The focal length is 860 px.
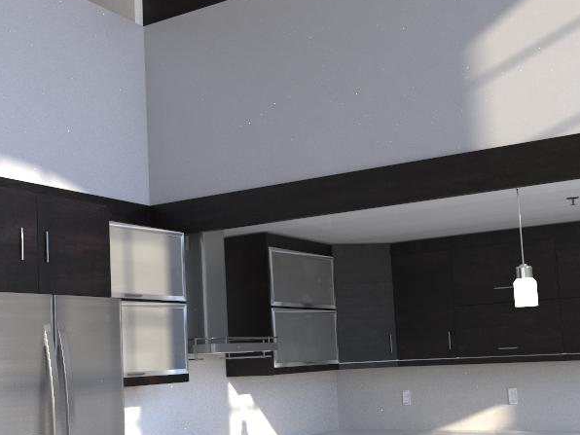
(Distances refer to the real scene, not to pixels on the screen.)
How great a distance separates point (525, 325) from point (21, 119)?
356 centimetres

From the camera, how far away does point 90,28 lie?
15.8ft

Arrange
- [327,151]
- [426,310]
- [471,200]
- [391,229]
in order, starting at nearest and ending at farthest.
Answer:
[327,151], [471,200], [391,229], [426,310]

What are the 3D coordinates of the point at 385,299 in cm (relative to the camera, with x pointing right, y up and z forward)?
(70, -60, 636)

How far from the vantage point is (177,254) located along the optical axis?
4.66m

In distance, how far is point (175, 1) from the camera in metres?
5.19

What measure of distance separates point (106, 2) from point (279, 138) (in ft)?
5.18

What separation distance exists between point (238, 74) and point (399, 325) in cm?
243

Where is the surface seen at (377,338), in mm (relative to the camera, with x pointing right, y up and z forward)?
(633, -880, 6286)

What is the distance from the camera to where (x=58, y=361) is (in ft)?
10.9

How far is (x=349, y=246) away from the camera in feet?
20.8

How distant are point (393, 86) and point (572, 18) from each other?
872 millimetres

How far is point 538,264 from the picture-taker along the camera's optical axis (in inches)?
232

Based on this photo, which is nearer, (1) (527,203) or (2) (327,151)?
(2) (327,151)

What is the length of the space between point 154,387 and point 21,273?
178cm

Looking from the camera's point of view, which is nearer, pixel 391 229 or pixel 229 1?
pixel 229 1

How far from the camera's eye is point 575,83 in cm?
392

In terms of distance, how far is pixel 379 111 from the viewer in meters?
4.39

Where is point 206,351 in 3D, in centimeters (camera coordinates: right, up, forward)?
(-45, -72, 459)

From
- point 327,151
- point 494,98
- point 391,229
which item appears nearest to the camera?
point 494,98

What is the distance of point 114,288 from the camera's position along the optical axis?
13.7ft

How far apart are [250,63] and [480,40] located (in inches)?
50.5

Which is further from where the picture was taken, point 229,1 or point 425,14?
point 229,1
